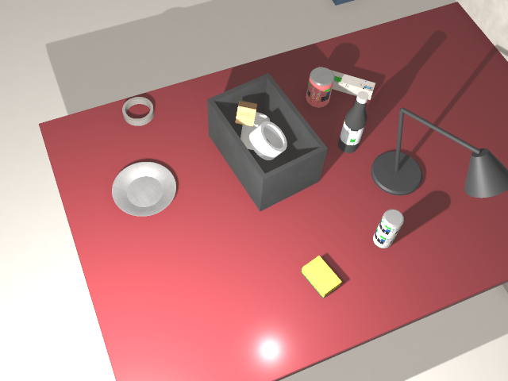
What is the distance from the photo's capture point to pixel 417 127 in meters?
1.83

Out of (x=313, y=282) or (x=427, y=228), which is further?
(x=427, y=228)

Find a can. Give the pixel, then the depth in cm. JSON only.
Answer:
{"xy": [320, 86], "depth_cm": 176.7}

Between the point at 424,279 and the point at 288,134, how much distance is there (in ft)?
1.82

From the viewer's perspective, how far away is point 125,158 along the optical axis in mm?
1730

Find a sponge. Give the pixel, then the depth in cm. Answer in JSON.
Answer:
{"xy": [321, 276], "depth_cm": 153.0}

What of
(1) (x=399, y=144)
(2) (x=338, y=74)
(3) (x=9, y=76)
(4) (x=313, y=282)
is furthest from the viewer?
(3) (x=9, y=76)

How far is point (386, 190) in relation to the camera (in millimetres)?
1694

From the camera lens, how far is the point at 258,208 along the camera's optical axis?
1658 millimetres

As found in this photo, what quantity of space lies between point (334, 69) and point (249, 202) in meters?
0.58

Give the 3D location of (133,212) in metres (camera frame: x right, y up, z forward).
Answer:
(-0.330, -0.060, 1.622)

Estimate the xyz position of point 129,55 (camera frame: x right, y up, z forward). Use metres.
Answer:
(-0.628, 0.681, 2.994)

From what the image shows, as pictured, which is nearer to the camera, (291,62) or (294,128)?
(294,128)

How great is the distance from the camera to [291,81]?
6.251ft

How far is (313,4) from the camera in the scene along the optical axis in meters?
3.24

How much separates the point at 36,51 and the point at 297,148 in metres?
1.85

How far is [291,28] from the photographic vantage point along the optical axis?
3139mm

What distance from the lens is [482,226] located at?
166.2 centimetres

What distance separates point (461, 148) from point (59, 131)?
1215 mm
